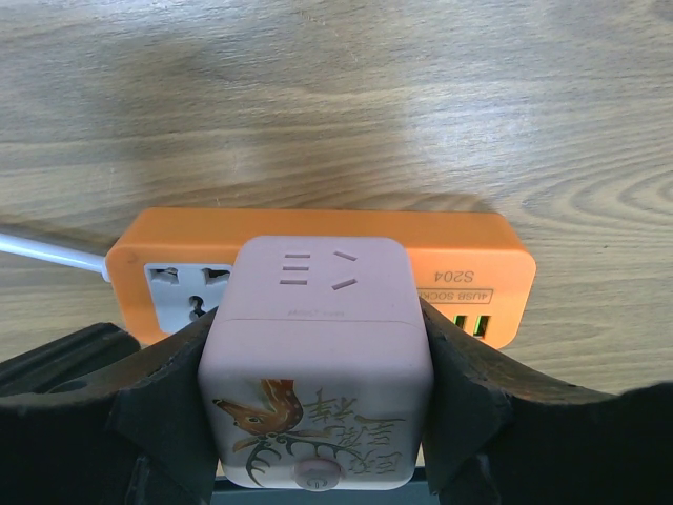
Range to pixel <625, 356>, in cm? 22
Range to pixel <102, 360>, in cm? 13
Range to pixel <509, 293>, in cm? 16
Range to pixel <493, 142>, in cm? 16
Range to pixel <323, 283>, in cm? 12
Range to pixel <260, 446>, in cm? 11
